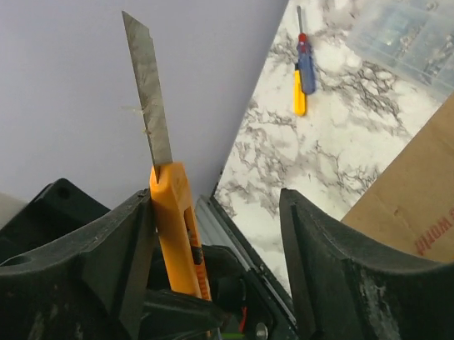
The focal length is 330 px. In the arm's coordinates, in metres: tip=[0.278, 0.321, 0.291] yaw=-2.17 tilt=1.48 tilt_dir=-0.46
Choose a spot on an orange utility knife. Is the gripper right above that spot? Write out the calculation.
Orange utility knife: at (171, 197)
Going straight down, the gripper lands at: (221, 197)
Offset right in the image ≈ 0.002 m
Offset up in the image ≈ -0.006 m
Image right, in the arm's axes = (cos(yaw), sin(yaw)) = (cos(-2.17), sin(-2.17)) = (-0.564, -0.826)
Image up, in the arm's axes = (-sin(yaw), cos(yaw)) = (0.826, -0.564)
Move = offset right · image right + offset up · image up = 0.002 · (-0.564, -0.826) + (-0.006) · (0.826, -0.564) = (-0.006, 0.002) m
New position = tip + move = (0.278, 0.321) + (-0.006, 0.002) = (0.272, 0.323) m
Distance to move = √((-0.006)² + 0.002²) = 0.006 m
Lined up (within 0.02 m)? 0.006 < 0.02, so yes
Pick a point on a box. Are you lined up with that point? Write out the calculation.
Box: at (430, 207)
Going straight down, the gripper lands at: (221, 197)
Offset right in the image ≈ 0.026 m
Offset up in the image ≈ 0.013 m (measured in the arm's xy plane; from this camera angle, the point appears below the landing spot)
Image right, in the arm's axes = (cos(yaw), sin(yaw)) = (cos(-2.17), sin(-2.17)) = (-0.564, -0.826)
Image up, in the arm's axes = (-sin(yaw), cos(yaw)) = (0.826, -0.564)
Move = offset right · image right + offset up · image up = 0.026 · (-0.564, -0.826) + 0.013 · (0.826, -0.564) = (-0.004, -0.029) m
New position = tip + move = (0.278, 0.321) + (-0.004, -0.029) = (0.274, 0.292) m
Distance to move = √((-0.004)² + (-0.029)²) = 0.029 m
Lined up (within 0.02 m)? 0.029 ≥ 0.02, so no
